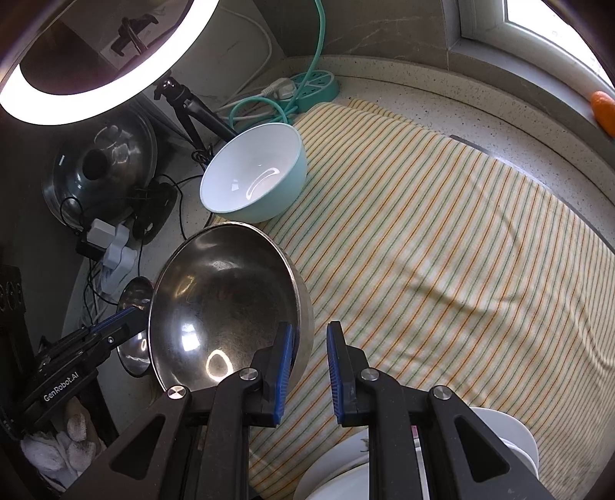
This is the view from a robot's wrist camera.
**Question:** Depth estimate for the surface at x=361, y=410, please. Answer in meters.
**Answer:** 0.065 m

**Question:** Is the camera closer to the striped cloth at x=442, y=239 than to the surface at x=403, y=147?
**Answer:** yes

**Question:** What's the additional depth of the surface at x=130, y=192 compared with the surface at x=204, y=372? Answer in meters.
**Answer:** 0.248 m

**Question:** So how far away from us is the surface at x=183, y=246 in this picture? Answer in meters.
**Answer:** 0.179 m

